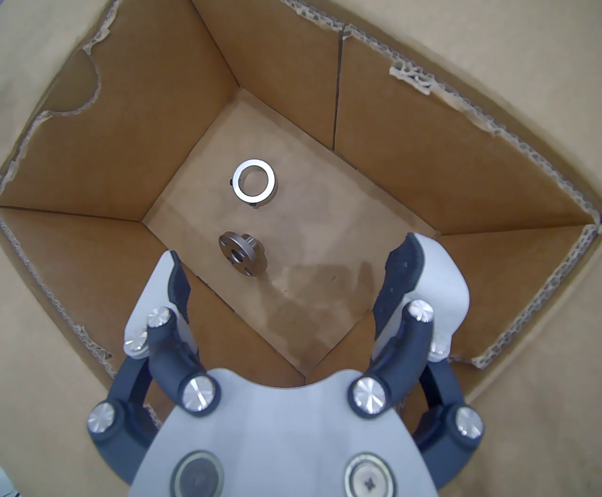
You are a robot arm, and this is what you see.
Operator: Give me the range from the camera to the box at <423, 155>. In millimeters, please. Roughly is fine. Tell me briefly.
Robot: Close to 141 mm.
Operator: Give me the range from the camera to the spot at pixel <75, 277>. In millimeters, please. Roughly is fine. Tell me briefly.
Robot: Close to 157 mm.
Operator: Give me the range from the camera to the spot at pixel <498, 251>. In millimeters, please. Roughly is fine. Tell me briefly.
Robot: Close to 130 mm.
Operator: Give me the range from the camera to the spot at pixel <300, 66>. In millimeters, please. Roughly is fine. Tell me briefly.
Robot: Close to 153 mm.
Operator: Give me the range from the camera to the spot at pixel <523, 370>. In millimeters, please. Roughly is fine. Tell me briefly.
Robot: Close to 81 mm.
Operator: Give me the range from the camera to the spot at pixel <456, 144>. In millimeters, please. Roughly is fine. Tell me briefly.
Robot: Close to 112 mm.
